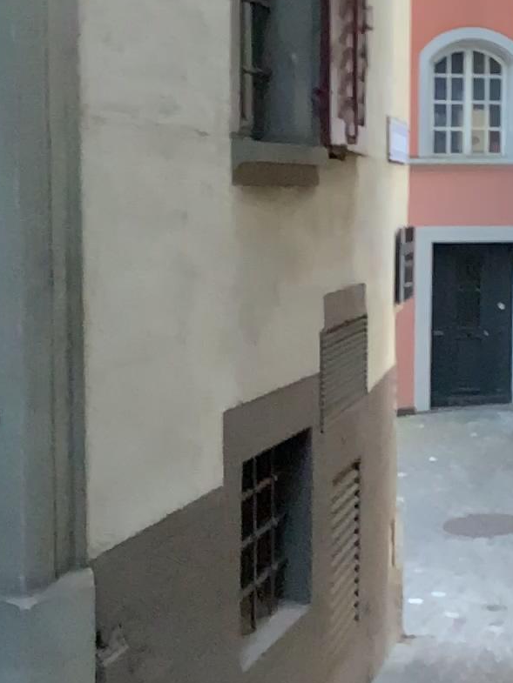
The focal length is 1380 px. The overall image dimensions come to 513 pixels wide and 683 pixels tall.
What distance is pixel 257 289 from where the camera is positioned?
4690mm

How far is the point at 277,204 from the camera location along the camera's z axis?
189 inches

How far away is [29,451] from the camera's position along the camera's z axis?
313cm

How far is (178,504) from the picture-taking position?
156 inches

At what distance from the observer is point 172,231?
3.76 m

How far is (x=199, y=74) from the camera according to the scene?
3958mm

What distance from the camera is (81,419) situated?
3.32 m

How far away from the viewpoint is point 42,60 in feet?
10.0
